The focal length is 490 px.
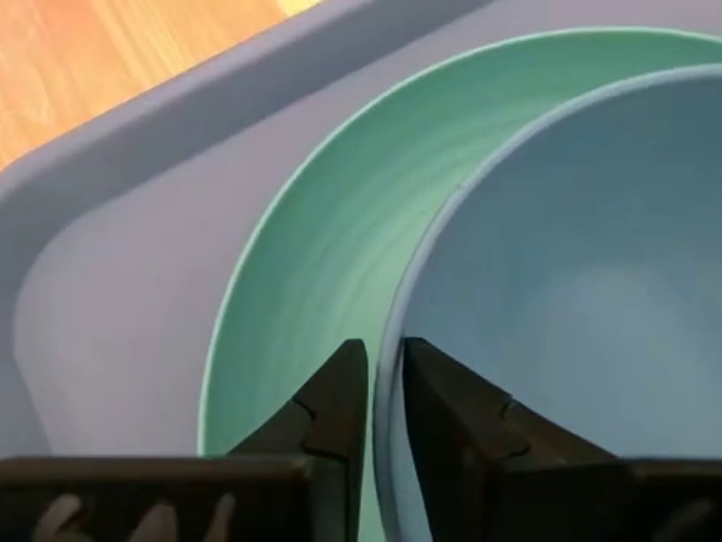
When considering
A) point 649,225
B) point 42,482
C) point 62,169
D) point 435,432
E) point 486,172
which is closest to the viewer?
point 42,482

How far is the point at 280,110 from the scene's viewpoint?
189 millimetres

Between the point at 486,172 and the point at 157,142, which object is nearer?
the point at 486,172

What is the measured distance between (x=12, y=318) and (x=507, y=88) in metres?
0.20

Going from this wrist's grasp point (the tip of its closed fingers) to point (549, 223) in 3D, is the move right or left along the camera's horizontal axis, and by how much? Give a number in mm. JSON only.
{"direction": "right", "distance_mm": 44}

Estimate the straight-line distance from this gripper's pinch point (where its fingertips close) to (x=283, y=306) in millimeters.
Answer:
49

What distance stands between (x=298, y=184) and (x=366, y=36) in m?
0.08

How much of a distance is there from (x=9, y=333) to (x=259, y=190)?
0.347 feet

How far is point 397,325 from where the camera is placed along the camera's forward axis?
93 millimetres

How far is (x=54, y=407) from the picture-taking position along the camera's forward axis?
0.538 ft

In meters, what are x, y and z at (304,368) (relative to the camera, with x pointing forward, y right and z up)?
(0.152, -0.018, -0.031)

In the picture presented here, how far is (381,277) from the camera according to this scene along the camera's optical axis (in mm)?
162

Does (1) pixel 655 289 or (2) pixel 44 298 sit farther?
(2) pixel 44 298

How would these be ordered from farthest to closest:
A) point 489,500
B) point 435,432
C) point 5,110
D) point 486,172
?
point 5,110, point 486,172, point 435,432, point 489,500

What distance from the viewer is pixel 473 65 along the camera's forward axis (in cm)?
15.9

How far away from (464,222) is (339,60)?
0.11 metres

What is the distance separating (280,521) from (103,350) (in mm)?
160

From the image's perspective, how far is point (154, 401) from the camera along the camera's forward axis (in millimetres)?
164

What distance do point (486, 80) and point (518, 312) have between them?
79 millimetres

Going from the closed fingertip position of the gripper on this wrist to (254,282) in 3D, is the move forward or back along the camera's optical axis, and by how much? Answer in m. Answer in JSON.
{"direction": "forward", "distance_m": 0.033}

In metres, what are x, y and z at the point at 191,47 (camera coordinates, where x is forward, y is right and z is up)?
(0.201, -0.072, 0.095)

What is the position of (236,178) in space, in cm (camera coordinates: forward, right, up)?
(18.3, -4.8, 3.5)

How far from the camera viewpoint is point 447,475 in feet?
0.25

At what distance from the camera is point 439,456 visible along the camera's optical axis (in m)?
0.08

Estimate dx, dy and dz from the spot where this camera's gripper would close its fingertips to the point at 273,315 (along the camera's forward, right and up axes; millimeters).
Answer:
(37, -31, 6)

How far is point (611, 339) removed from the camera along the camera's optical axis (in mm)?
143

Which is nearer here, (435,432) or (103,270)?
(435,432)
